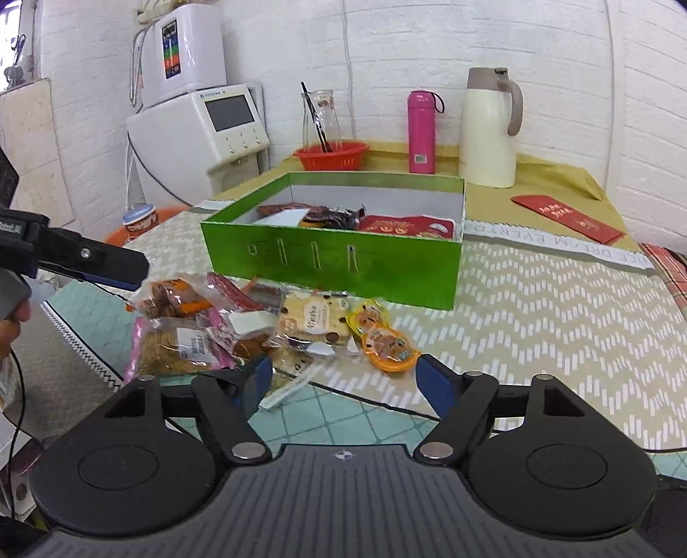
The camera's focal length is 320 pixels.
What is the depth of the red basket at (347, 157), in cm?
72.9
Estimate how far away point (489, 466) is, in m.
0.047
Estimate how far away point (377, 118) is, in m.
0.747
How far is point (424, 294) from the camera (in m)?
0.278
